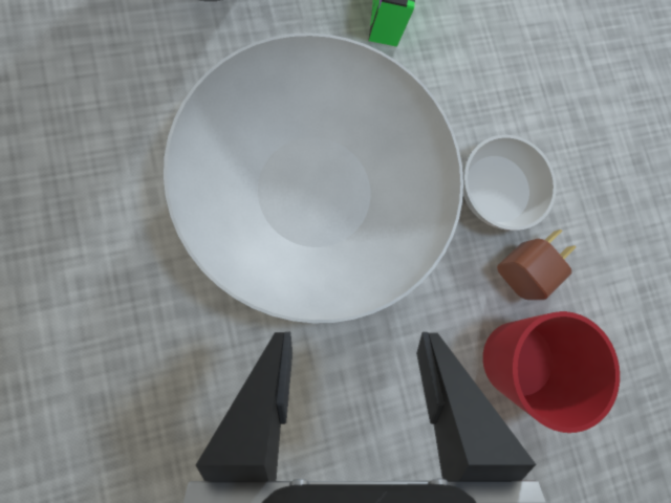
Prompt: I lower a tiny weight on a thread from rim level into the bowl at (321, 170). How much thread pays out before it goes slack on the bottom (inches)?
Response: 1.4 inches

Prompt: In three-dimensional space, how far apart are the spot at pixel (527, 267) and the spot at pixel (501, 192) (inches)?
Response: 2.2 inches

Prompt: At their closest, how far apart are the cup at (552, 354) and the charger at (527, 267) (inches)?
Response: 0.4 inches

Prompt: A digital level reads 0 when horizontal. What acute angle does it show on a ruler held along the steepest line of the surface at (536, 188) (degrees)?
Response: 61°

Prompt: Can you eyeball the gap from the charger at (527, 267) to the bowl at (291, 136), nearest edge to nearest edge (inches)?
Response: 1.9 inches

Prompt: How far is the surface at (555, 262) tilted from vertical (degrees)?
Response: 90°

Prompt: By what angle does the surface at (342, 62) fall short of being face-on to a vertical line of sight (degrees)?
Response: 52°

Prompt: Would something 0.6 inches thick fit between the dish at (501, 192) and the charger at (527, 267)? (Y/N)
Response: N

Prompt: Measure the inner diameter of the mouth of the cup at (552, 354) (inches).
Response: 2.1 inches

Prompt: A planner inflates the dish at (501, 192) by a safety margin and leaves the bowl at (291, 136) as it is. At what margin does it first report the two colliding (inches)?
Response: 0.8 inches

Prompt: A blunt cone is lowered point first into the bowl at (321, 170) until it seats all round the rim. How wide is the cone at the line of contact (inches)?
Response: 5.8 inches

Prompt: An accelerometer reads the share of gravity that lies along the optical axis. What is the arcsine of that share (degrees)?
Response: 79°

